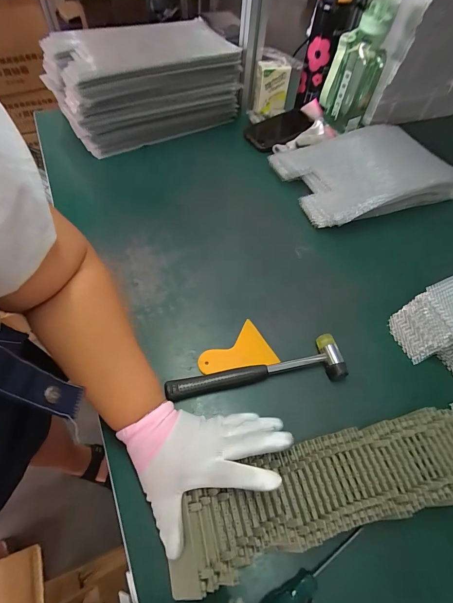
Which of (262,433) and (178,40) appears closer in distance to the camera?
(262,433)

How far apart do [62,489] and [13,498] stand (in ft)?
0.409

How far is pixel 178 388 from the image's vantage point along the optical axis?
37.0 centimetres

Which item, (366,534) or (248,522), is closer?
(248,522)

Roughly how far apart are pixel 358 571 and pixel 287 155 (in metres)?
0.673

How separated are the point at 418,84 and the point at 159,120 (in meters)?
0.610

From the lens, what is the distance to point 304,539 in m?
0.269

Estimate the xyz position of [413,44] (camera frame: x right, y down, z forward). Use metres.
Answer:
(0.374, -0.512, 0.639)

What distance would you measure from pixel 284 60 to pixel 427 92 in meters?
0.363

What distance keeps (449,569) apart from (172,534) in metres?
0.318

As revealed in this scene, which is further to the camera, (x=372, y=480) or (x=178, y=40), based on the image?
(x=178, y=40)

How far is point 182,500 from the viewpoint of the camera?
0.288m

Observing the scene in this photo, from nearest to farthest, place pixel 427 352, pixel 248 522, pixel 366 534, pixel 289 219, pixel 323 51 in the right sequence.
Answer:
1. pixel 248 522
2. pixel 366 534
3. pixel 427 352
4. pixel 289 219
5. pixel 323 51

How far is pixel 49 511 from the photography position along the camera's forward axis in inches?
33.09

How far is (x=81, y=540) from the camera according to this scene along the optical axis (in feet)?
2.641

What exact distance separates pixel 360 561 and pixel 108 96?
2.676 ft

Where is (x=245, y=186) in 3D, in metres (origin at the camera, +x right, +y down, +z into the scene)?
(0.042, -0.239, 0.655)

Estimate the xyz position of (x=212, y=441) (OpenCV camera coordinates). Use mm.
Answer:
(-14, 145, 302)

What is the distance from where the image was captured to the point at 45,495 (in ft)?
2.829

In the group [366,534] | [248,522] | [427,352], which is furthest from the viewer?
[427,352]

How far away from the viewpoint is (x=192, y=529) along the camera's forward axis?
275 millimetres

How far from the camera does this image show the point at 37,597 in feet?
1.357

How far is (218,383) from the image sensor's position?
37.7 cm
